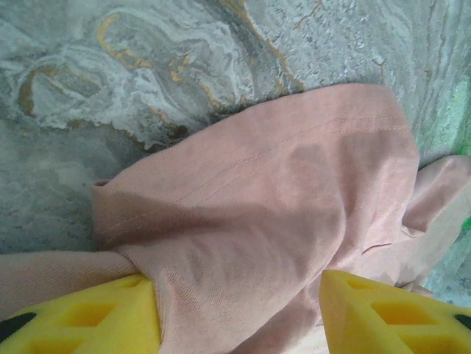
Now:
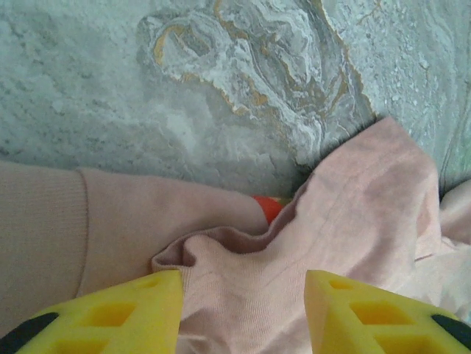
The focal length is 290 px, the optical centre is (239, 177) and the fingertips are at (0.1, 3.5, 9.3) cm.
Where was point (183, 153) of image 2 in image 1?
[88, 205]
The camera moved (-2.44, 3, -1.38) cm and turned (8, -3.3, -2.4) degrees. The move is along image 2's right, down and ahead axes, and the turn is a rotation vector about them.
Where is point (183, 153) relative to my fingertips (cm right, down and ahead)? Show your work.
In image 1: (88, 205)
Lens distortion: small
Corrected for the turn = (88, 205) rotated by (-8, 3.3, 2.4) degrees = (104, 239)
Shift in y = 239 - 153 = 86 px
Pixels from centre = 239 - 177 = 62 px
Depth = (focal length * move down - pixels from centre * move ahead) / shift = (290 * 3 - 62 * (-1.38)) / 86 = (870 - (-85.56)) / 86 = 955.56 / 86 = 11.1 cm
Right of the camera = (x - centre x) * depth / focal length = (183 - 239) * 11.1 / 290 = -2.1 cm
Down from the camera = (y - centre y) * depth / focal length = (153 - 177) * 11.1 / 290 = -0.9 cm
Offset = (right, down, depth) - fingertips = (-2.1, -0.9, 11.1) - (0.1, 3.5, 9.3) = (-2.2, -4.4, 1.8) cm
Between the fingers? no
